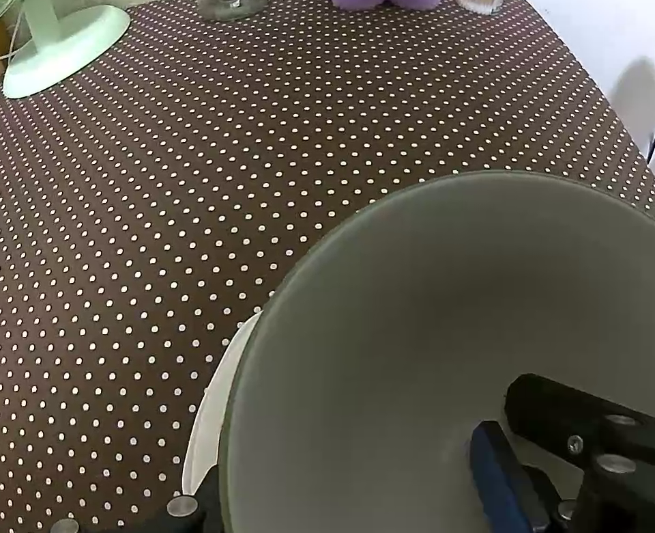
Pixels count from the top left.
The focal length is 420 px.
Q1. Is distance camera to the spot at pixel (391, 318) smaller than 5 cm?
A1. No

Q2. Find which of the spot at pixel (511, 80) and the spot at pixel (252, 285) lies farther from the camera. Tell me briefly.
A2. The spot at pixel (511, 80), I'd say.

Q3. Which lies at the greater depth: the spot at pixel (462, 352) or the spot at pixel (89, 106)? Tell me briefly.
A3. Looks like the spot at pixel (89, 106).

